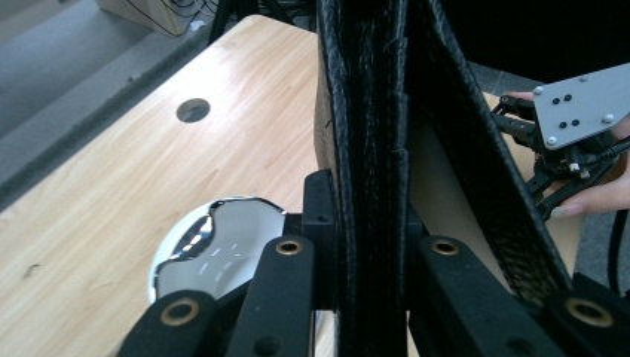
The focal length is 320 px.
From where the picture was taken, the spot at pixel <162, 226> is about 377 millimetres away.
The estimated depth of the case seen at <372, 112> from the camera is 73 millimetres.
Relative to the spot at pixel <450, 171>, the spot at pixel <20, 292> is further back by 242 millimetres.
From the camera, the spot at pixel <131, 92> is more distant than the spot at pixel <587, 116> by 1110 millimetres.
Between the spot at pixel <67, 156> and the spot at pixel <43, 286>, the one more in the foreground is the spot at pixel <43, 286>.
